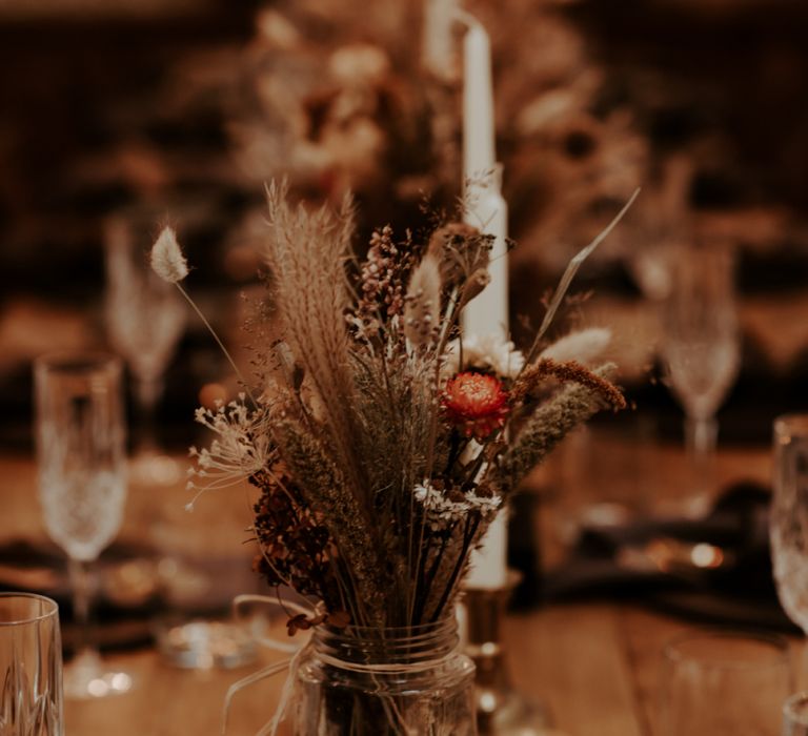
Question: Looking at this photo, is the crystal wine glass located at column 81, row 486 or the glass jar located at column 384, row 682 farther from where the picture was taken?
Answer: the crystal wine glass

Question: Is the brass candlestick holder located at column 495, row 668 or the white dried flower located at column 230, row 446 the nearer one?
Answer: the white dried flower

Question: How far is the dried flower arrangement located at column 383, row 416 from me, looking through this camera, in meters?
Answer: ~1.034 m

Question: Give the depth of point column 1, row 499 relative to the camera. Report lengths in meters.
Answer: ~1.920 m

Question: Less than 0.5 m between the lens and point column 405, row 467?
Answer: no

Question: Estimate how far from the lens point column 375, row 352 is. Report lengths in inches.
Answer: ~40.5 in

